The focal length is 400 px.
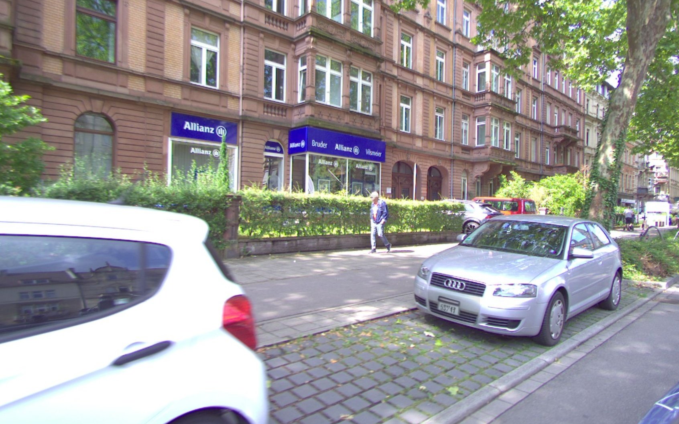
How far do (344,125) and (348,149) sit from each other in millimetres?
1140

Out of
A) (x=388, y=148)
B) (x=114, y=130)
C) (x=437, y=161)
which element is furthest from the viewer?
(x=437, y=161)

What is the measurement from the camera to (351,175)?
20.5m

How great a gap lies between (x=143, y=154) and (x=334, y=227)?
731cm

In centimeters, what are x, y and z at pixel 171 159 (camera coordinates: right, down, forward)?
(-641, -193, 1531)

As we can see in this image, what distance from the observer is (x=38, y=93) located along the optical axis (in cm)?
1191

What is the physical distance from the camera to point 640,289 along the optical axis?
7.79 m

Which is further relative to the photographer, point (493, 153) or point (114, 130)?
point (493, 153)

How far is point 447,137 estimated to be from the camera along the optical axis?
26.4 metres

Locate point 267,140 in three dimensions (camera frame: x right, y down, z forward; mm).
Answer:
(-3117, -2997, 17398)

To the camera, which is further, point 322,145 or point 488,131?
point 488,131

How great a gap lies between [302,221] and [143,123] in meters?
7.20

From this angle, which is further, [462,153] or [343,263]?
[462,153]

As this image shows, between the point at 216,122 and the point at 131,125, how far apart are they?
3.05m

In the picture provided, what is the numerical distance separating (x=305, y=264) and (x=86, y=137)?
968 cm

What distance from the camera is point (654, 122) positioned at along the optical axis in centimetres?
3199

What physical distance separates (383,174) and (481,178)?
11141mm

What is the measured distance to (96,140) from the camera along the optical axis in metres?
13.8

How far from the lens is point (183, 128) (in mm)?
14897

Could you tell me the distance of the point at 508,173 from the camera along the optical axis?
99.0 ft

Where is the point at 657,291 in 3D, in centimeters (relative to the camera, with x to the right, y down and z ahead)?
(623, 150, 769)

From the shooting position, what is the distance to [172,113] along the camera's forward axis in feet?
48.0

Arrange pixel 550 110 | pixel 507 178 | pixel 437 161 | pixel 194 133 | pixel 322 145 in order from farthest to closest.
pixel 550 110
pixel 507 178
pixel 437 161
pixel 322 145
pixel 194 133
